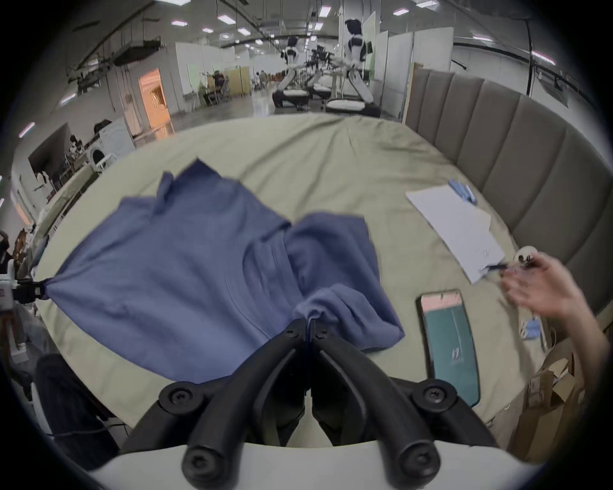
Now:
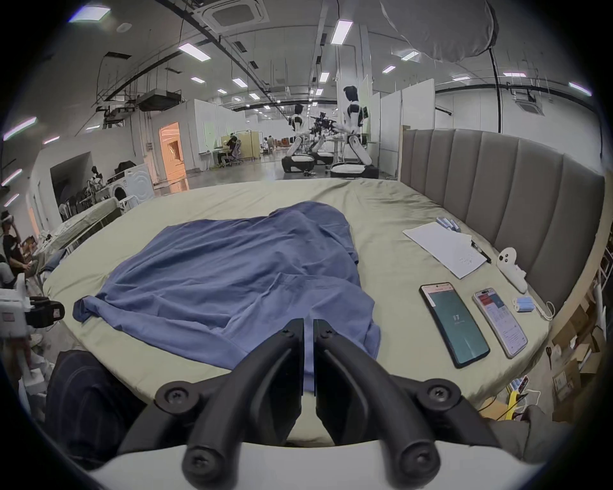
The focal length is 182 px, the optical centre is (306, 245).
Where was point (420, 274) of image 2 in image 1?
[422, 270]
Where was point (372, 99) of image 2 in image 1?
[378, 37]
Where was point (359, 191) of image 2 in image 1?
[353, 132]
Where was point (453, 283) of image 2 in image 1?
[463, 292]
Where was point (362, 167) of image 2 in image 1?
[362, 104]
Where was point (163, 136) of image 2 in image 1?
[144, 84]
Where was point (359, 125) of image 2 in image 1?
[361, 60]
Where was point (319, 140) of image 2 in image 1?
[315, 74]
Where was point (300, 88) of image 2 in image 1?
[297, 22]
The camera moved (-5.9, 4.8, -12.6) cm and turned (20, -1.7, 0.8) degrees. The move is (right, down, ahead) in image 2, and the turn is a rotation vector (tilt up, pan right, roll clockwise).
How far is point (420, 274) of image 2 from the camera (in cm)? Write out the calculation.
Match in image 1: (422, 270)
Lens distortion: too large to triangulate
Depth ≈ 31.5 cm
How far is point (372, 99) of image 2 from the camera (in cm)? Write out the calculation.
Match in image 1: (378, 37)
Lens distortion: too large to triangulate
Depth ≈ 334.7 cm
